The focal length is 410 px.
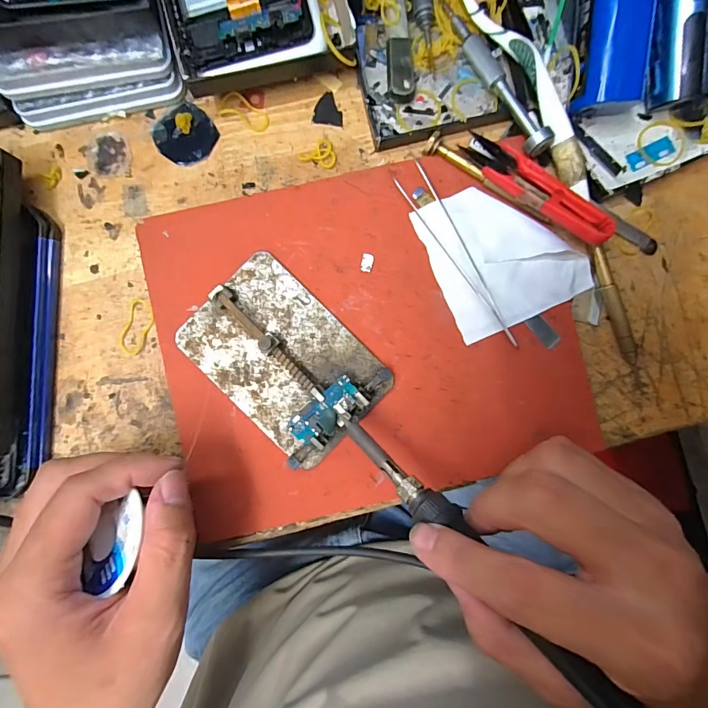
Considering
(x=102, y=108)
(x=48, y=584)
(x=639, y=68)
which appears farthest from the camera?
(x=102, y=108)

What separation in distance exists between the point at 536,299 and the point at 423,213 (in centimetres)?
8.8

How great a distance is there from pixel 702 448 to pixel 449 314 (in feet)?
1.217

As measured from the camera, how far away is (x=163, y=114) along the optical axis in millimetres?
260

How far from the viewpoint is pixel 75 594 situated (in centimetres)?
17.0

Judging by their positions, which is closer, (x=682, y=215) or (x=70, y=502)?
(x=70, y=502)

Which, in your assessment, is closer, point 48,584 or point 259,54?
point 48,584

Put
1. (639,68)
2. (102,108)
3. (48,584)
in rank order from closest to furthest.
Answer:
(48,584) → (639,68) → (102,108)

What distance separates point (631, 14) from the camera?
22.1 centimetres

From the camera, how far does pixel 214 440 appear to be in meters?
0.253

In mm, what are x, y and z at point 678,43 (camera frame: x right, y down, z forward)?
(181, -173, 230)

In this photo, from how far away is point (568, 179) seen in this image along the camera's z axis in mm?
248

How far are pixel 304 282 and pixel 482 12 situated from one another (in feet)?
0.615

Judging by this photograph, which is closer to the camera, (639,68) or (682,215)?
(639,68)

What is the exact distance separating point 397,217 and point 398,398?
4.46 inches

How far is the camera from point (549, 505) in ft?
0.500

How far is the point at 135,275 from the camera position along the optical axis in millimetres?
260

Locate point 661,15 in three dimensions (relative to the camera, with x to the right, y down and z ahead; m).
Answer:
(0.174, -0.191, 0.233)

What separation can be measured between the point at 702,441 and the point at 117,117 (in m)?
0.588

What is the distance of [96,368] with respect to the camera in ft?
0.852

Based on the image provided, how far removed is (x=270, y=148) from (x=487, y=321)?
0.576 feet

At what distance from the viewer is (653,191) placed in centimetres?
26.4

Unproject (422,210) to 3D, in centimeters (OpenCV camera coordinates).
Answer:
(4.3, -8.9, 25.5)
